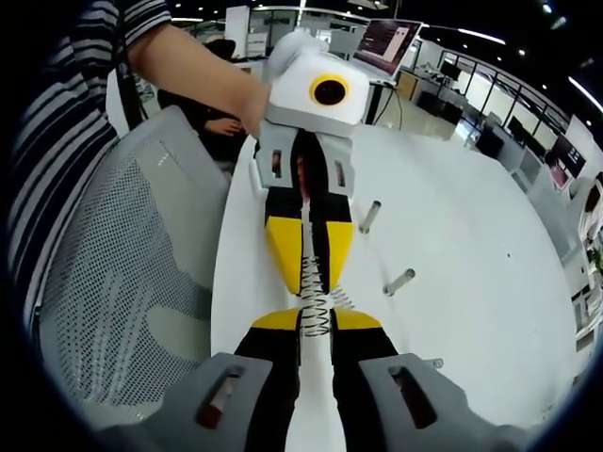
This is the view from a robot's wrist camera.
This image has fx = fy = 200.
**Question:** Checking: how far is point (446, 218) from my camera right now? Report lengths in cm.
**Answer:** 33.0 centimeters

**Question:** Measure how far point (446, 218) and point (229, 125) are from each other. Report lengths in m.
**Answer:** 0.908 meters

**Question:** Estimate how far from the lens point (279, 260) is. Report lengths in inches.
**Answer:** 4.7 inches

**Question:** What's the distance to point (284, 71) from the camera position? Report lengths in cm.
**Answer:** 11.3 centimeters

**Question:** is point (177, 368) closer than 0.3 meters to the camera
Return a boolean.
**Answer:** True

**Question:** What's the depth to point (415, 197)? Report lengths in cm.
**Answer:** 35.6 centimeters

